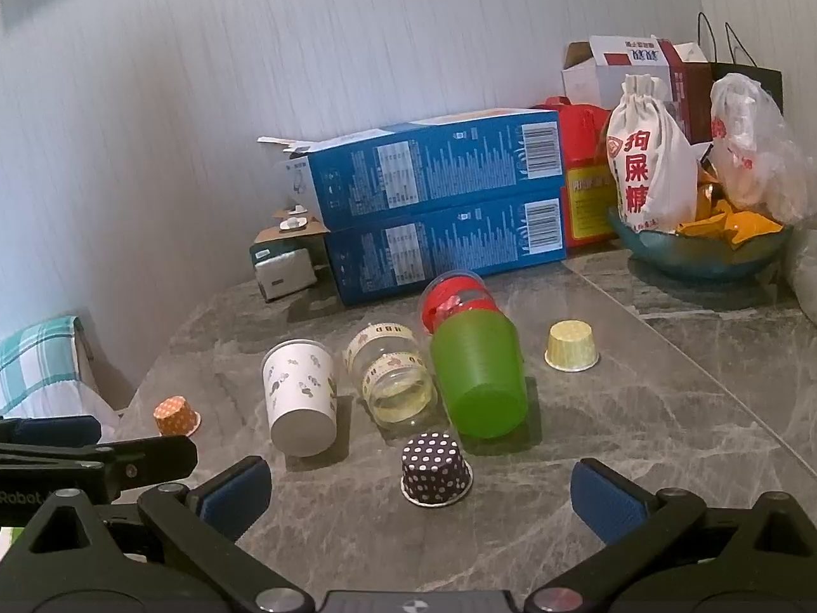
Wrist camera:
From the image, the width of the green cup is estimated at 6 cm.
Measured from the camera, the bowl is 41 cm away.
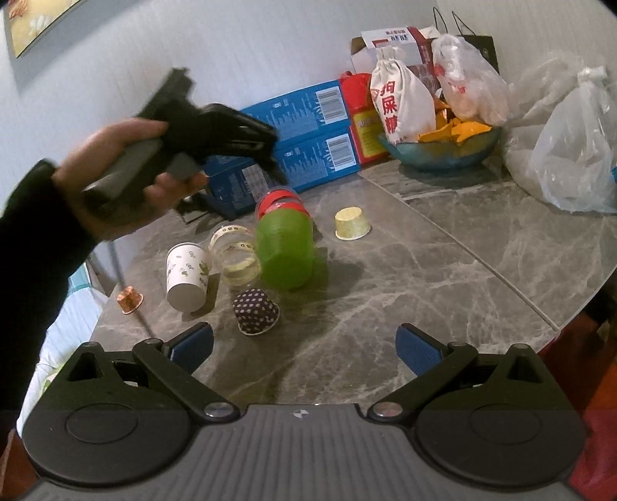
Measured from the camera, the green cup seen at (285, 251) is 30 cm away.
